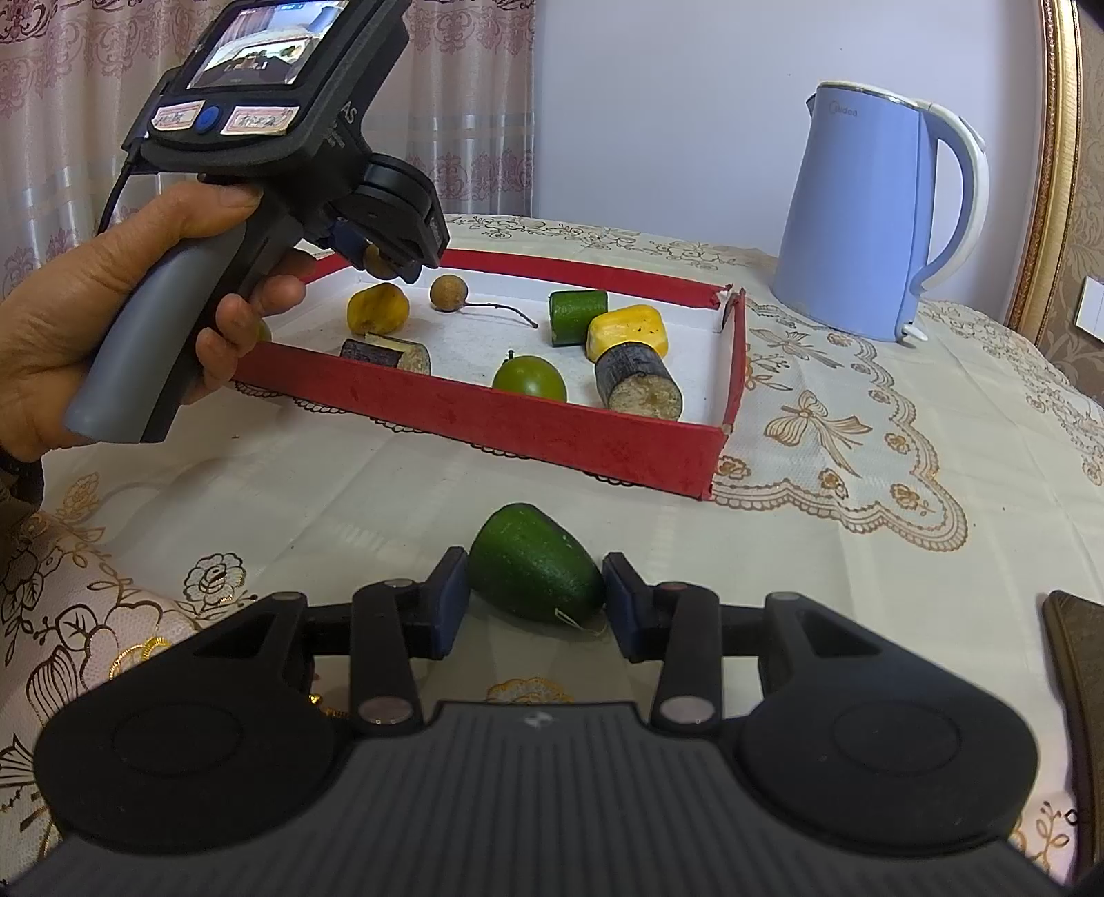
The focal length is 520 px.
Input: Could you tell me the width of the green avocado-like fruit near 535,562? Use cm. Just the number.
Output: 3.8
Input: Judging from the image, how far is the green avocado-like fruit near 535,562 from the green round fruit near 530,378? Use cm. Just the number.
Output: 10.9
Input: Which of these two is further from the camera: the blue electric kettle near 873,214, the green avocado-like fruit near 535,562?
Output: blue electric kettle
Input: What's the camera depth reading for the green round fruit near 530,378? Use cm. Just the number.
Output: 22.2
